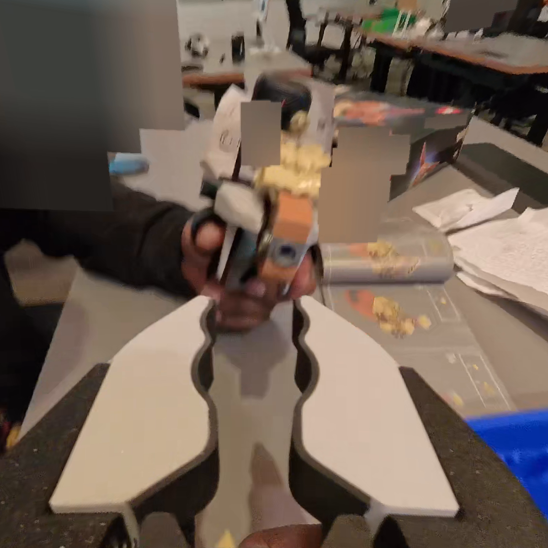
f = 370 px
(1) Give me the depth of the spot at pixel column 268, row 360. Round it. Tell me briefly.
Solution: The spot at pixel column 268, row 360 sits about 0.31m away.
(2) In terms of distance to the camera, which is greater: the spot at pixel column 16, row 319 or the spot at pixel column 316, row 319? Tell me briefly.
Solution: The spot at pixel column 16, row 319 sits farther back.
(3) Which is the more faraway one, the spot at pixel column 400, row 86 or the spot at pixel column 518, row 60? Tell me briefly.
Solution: It would be the spot at pixel column 400, row 86.
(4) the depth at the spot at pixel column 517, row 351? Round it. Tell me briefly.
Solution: It's about 0.32m away.
